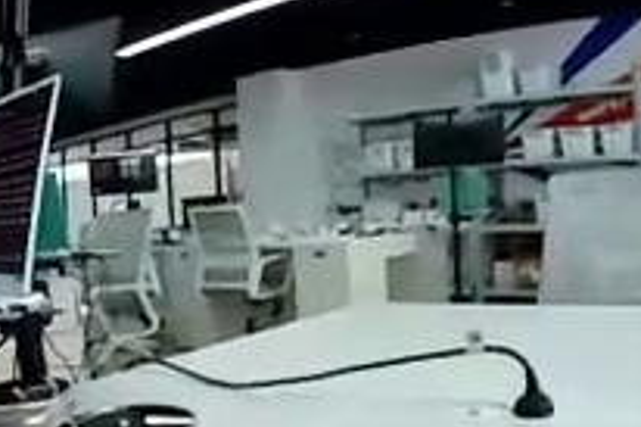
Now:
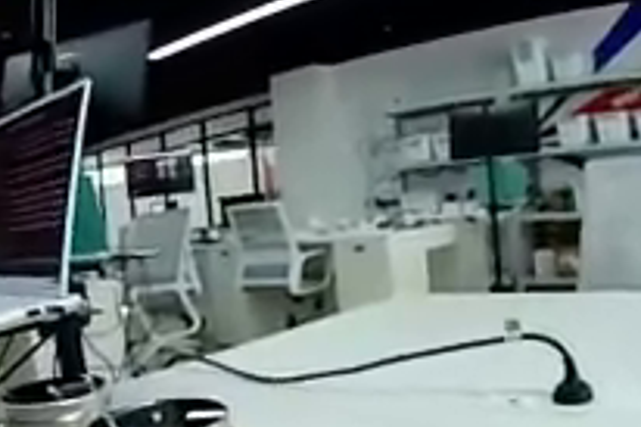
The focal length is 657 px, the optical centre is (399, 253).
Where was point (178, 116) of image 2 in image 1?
[144, 115]
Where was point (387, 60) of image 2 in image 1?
[354, 67]
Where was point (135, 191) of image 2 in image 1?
[97, 189]
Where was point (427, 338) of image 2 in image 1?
[389, 347]
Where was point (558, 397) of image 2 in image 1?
[519, 410]
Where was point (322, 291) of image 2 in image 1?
[281, 296]
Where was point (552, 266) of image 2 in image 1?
[511, 278]
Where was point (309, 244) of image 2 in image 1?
[270, 249]
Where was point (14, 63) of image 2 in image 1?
out of view
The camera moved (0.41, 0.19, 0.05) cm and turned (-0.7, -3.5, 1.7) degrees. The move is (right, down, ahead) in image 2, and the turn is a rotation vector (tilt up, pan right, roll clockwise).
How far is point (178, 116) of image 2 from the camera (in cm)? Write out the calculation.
Match in image 1: (144, 115)
Lens distortion: too large to triangulate
Depth ≈ 604.9 cm
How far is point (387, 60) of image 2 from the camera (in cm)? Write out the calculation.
Match in image 1: (354, 67)
Lens distortion: small
With the camera's turn undone = (354, 67) rotated by (0.7, 3.5, -1.7) degrees = (388, 60)
Shift in x = 388 - 387 = 1 px, too small to triangulate
Depth ≈ 591.5 cm
